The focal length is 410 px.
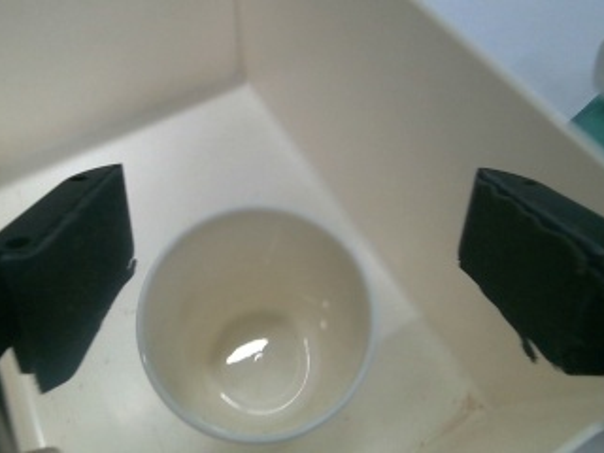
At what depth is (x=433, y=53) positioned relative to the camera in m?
0.153

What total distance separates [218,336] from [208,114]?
0.526ft

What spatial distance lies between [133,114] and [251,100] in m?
0.085

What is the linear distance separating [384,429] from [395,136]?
0.140 metres

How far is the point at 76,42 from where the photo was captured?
23.1 centimetres

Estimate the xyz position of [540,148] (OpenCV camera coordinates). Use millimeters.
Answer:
(75, -25, 135)

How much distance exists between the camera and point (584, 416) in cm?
13.1

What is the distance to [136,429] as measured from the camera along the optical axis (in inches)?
7.52

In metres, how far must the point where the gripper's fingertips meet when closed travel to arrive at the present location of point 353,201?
0.138

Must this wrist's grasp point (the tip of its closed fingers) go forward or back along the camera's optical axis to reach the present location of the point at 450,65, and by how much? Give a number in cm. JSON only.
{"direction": "forward", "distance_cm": 4.1}

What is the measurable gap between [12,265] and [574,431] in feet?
0.485

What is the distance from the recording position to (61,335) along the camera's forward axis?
0.071 m

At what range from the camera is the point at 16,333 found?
0.065 m

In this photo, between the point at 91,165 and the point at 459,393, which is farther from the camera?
the point at 91,165

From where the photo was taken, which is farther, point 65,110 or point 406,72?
point 65,110

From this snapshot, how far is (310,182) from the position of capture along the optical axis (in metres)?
0.265

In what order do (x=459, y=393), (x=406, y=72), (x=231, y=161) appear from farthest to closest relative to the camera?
(x=231, y=161)
(x=459, y=393)
(x=406, y=72)

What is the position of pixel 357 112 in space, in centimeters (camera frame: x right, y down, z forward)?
(2.7, -5.7, 20.7)

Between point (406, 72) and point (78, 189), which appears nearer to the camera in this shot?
point (78, 189)

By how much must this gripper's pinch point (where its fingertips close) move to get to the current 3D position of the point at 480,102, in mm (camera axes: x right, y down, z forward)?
(65, -38, 38)

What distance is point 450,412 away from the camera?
207mm

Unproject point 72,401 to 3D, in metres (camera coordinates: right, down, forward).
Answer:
(-0.114, 0.087, 0.194)

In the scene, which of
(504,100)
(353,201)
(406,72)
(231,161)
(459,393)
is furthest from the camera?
(231,161)

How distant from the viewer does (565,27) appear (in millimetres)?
353

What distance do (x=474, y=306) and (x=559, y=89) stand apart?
0.724 feet

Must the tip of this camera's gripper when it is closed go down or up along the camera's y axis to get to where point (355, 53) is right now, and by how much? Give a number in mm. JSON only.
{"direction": "up", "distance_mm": 75}

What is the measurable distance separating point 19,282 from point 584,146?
5.69 inches
